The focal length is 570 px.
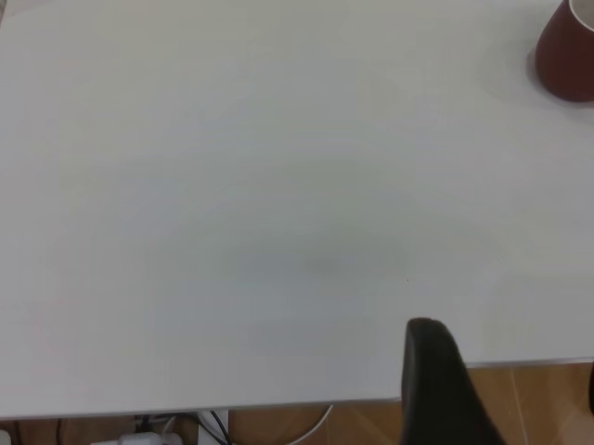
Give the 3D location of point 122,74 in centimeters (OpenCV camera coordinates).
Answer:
(-18.1, -15.5, 57.4)

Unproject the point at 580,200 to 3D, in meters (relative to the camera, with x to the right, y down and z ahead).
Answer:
(0.242, -0.025, 0.502)

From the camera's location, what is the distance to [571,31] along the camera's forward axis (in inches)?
18.78

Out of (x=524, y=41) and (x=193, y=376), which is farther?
(x=524, y=41)

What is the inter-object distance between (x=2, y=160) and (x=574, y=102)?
1.781ft

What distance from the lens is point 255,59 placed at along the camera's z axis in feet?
1.897

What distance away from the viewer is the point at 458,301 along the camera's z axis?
46.5 centimetres

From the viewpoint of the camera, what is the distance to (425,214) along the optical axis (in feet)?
1.640

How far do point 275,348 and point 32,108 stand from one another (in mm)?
339

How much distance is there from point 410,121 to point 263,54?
16.7cm

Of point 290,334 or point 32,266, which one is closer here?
point 290,334

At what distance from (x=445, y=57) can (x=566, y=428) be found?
968 mm

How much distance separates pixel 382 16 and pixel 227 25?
162mm

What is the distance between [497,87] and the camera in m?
0.557

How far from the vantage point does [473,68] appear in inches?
22.33

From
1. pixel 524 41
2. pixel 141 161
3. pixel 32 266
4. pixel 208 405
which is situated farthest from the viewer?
pixel 524 41

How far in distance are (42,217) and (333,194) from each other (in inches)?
10.23

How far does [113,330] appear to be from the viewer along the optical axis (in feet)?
1.522

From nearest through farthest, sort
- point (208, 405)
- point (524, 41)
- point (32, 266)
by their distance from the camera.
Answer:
point (208, 405)
point (32, 266)
point (524, 41)

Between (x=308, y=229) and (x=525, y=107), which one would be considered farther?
(x=525, y=107)

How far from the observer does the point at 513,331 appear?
1.489 feet

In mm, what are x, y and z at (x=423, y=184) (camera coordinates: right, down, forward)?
(108, -41, 513)

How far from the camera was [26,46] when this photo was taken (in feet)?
1.947
